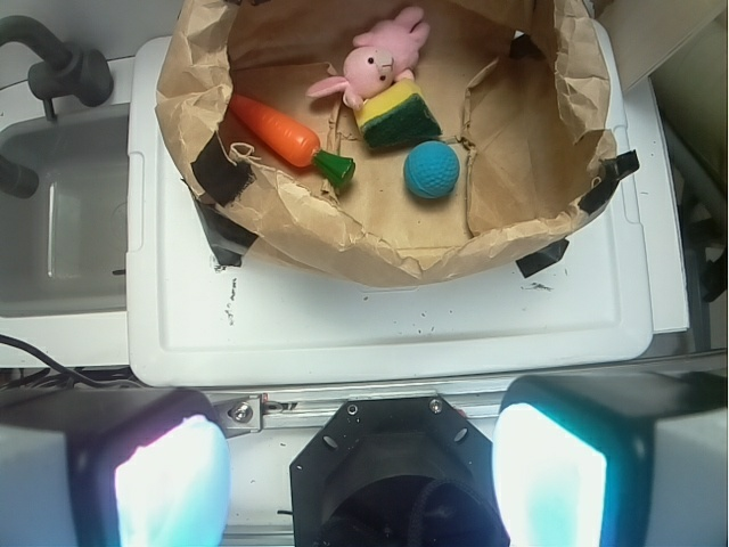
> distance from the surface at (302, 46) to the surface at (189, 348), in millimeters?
260 mm
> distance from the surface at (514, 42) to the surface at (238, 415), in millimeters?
363 mm
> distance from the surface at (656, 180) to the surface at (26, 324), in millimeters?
566 mm
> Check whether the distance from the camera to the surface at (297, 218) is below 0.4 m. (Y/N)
Y
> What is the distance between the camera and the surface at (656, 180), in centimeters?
29.4 cm
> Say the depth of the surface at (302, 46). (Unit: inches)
11.7 in
